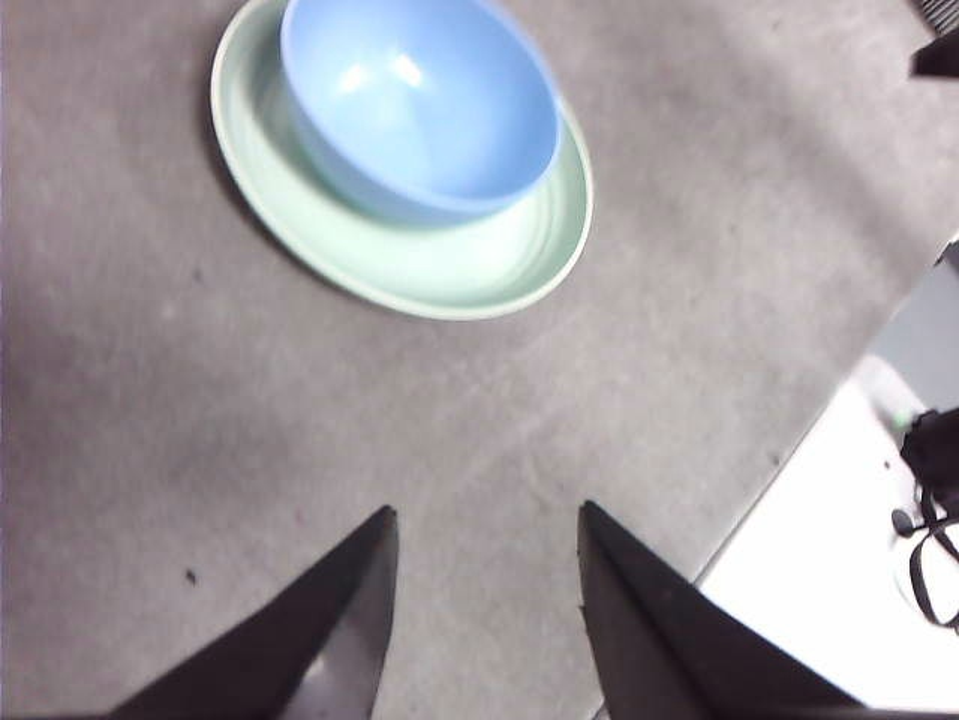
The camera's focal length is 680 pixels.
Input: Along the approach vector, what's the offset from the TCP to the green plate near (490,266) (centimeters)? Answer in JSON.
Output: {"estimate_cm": 26.1}
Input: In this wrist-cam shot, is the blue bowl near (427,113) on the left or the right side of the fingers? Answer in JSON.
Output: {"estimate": "left"}
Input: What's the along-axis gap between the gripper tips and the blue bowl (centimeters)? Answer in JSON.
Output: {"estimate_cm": 30.2}
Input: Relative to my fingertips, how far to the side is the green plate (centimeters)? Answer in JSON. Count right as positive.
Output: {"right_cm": -0.1}
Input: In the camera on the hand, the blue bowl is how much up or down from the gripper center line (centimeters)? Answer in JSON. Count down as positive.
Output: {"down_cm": -6.7}
